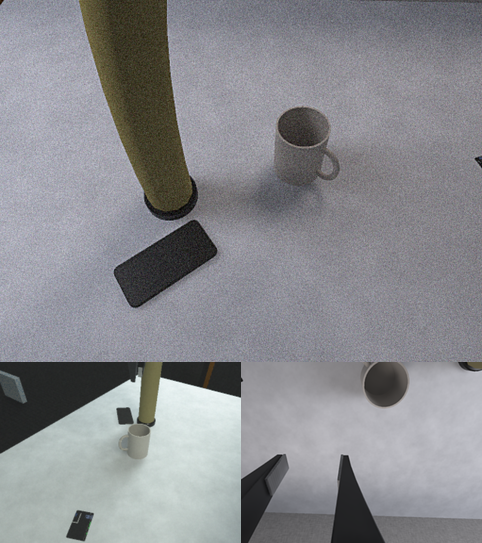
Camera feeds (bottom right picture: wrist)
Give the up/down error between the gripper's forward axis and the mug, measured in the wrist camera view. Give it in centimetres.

0.4 centimetres up

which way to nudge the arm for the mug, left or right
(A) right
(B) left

(A)

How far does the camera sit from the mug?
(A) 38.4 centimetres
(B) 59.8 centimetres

(A)

